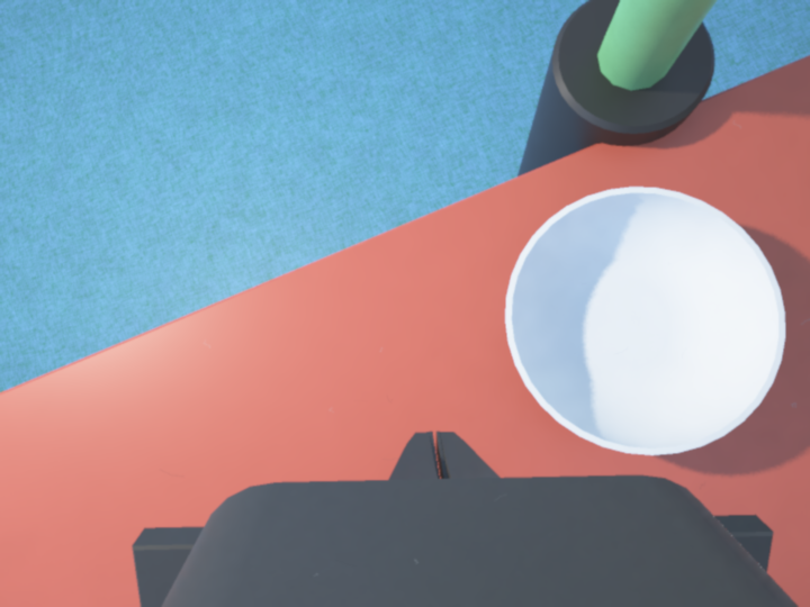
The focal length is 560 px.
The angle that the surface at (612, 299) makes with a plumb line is 90°.
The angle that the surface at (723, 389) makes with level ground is 53°.
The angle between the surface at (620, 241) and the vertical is 54°.
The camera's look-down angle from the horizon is 80°.
